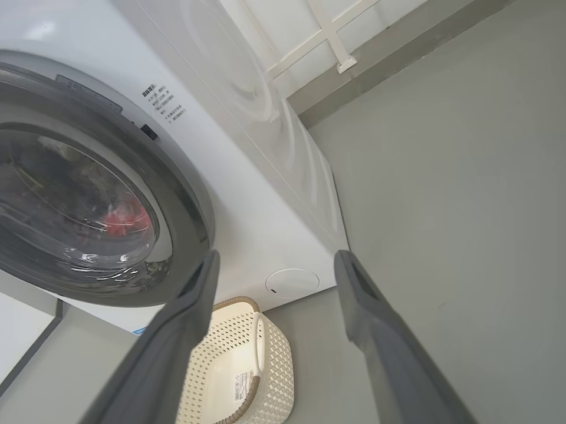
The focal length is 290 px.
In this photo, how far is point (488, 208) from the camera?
51.6 centimetres

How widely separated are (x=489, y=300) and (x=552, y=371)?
0.107 metres

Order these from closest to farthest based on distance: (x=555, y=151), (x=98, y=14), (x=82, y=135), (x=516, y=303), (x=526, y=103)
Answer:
(x=98, y=14)
(x=82, y=135)
(x=516, y=303)
(x=555, y=151)
(x=526, y=103)

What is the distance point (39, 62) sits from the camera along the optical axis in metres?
0.289

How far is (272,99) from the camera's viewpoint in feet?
1.944

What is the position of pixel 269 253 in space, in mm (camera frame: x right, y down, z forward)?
(-25, 75, 510)

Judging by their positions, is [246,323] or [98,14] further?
[246,323]

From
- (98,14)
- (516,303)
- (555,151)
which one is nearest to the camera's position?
(98,14)

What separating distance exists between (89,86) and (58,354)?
54.94 inches

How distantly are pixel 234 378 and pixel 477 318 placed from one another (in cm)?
46.2

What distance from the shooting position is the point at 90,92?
30.8 cm

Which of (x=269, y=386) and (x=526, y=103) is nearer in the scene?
(x=269, y=386)

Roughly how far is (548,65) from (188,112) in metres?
0.778

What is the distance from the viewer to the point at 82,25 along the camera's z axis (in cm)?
27.3

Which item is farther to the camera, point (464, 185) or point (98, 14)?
point (464, 185)

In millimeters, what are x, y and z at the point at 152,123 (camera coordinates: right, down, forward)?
(-168, -114, 361)

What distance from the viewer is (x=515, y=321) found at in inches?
15.48

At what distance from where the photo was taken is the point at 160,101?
1.066ft

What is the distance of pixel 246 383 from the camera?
56.9cm

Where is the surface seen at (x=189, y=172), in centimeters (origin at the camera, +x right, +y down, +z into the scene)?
(-12.9, -5.3, 38.9)

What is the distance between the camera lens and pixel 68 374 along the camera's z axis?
101.8 cm

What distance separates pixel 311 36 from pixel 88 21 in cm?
90.8

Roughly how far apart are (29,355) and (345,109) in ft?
6.234
